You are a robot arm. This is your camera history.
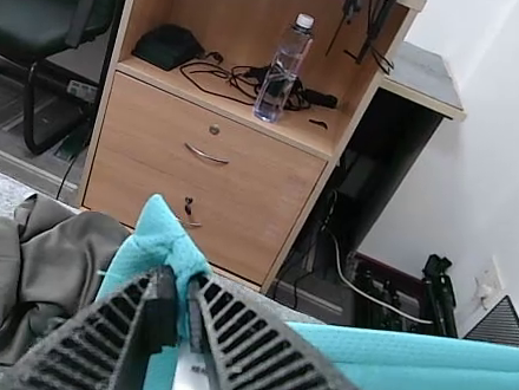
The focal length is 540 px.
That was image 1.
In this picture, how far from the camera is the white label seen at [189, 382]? about 0.13 m
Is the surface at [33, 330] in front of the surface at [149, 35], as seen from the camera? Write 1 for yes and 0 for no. 1
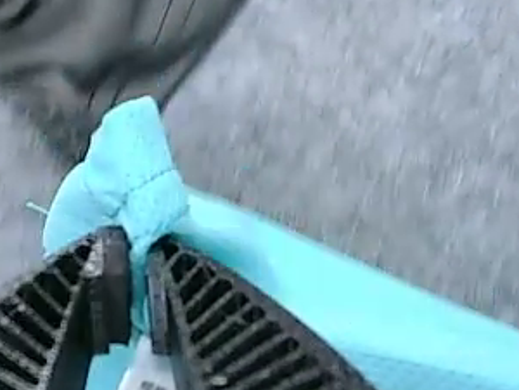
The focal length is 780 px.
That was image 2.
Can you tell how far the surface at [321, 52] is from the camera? about 0.22 m
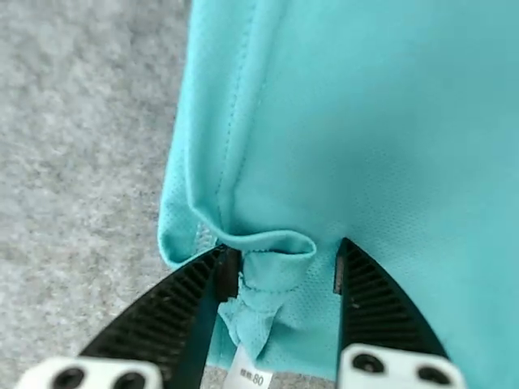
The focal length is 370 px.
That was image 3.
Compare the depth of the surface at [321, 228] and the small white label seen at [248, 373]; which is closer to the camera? the surface at [321, 228]
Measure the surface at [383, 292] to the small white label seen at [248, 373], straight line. about 0.07 m
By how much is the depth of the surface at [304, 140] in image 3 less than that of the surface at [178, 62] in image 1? 1.13 m
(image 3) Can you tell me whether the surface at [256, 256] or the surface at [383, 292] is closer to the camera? the surface at [383, 292]
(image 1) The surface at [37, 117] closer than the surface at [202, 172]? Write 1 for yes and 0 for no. 0
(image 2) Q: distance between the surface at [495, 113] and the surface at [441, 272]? about 0.05 m
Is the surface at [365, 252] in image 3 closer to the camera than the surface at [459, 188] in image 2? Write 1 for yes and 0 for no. 1
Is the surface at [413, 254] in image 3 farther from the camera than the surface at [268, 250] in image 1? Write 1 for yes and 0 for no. 0
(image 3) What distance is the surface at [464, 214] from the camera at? about 0.11 m
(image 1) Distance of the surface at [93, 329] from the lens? about 0.10 m
